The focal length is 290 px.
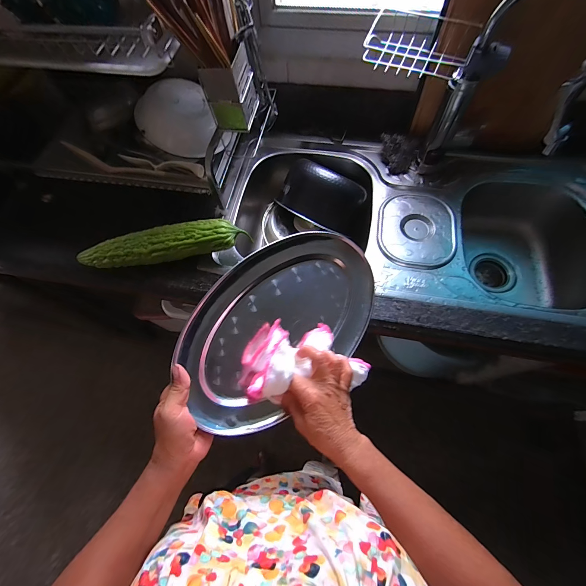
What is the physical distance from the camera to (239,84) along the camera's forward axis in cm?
47.7

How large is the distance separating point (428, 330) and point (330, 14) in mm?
658

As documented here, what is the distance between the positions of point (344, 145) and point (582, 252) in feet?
1.95

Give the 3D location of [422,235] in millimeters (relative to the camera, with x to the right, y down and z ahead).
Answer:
(285, -128, 648)

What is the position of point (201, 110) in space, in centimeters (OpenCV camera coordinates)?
(-20.2, -40.1, 64.7)

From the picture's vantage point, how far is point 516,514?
105.9 cm

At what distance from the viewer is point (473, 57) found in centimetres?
49.3

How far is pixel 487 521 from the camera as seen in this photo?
108.5 centimetres

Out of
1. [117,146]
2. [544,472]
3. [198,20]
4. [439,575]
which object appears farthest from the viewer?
[544,472]

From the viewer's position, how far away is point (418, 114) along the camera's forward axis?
0.67 meters

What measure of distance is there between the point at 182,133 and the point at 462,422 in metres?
1.43

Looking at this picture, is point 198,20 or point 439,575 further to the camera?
point 198,20

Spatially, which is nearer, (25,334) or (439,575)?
(439,575)

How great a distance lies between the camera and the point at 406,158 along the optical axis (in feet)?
2.29

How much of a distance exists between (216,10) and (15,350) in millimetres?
1630

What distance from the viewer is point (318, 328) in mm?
438

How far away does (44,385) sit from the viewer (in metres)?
1.25

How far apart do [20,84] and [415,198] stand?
3.151 ft

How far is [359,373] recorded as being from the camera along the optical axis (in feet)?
1.36

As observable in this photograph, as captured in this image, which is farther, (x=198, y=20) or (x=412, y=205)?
(x=412, y=205)

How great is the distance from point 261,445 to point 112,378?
2.311ft

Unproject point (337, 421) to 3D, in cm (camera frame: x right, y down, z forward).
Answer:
(5.3, 15.2, 34.9)

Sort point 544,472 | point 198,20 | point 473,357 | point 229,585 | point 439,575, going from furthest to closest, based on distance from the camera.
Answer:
1. point 544,472
2. point 473,357
3. point 198,20
4. point 439,575
5. point 229,585
